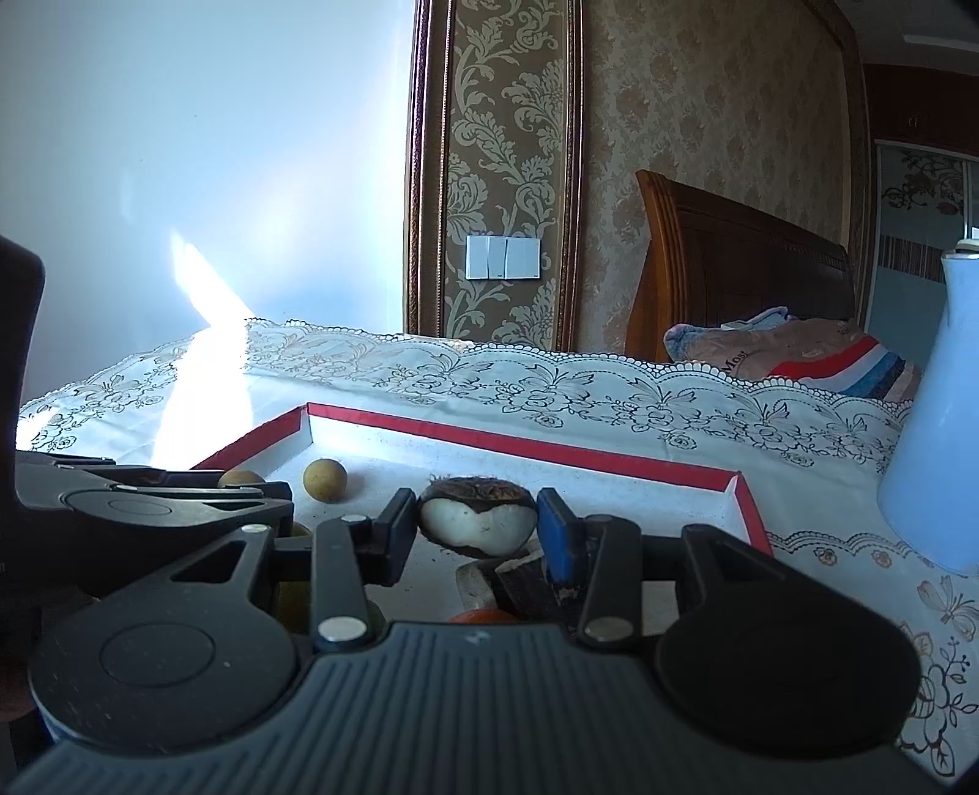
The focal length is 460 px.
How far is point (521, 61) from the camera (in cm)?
79.4
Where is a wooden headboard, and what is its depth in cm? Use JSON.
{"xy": [722, 260], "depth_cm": 117.5}
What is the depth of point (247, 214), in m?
0.747
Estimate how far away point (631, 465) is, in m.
0.273
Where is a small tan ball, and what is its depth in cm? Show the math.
Pixel: (324, 479)
Edges: (325, 458), (325, 502)
Size in the image = 502 - 458 = 44 px
True size ≈ 2.7 cm
Depth = focal length × true size / size in the image = 460 × 2.7 / 44 = 28.2 cm
